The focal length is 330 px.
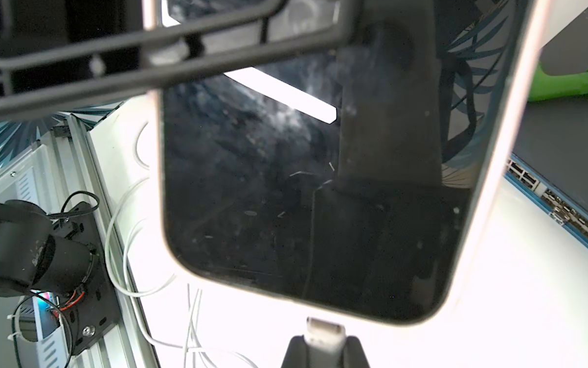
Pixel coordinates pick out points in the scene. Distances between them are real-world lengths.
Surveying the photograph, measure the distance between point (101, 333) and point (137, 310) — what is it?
46 millimetres

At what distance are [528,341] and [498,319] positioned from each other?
0.03 meters

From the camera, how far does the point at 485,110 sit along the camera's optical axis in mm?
66

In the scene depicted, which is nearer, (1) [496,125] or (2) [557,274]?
(1) [496,125]

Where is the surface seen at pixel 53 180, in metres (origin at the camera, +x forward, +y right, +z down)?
(0.598, -0.404, -0.008)

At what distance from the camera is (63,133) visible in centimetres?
64.7

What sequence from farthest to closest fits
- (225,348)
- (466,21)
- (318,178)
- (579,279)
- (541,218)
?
(225,348) > (541,218) > (579,279) > (318,178) > (466,21)

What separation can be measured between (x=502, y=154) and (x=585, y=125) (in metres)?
0.31

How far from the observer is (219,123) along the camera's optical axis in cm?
8.0

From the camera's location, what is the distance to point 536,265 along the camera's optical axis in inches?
11.64

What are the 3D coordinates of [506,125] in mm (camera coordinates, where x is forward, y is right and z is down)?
(66, 46, -12)

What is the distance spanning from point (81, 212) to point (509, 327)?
571 millimetres

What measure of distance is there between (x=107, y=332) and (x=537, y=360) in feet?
1.54

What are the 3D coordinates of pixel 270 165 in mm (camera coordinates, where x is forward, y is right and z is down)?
(83, -5, -4)

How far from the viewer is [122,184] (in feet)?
1.77

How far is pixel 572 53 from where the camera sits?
30.7 centimetres

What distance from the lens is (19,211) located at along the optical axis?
387 mm

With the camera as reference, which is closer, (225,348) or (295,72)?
(295,72)

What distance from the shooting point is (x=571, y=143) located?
0.919ft

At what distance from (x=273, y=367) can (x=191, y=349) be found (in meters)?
0.10

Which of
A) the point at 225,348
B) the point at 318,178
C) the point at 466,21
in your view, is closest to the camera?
the point at 466,21

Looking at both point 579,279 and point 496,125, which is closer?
point 496,125

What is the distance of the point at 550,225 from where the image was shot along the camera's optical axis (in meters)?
0.30
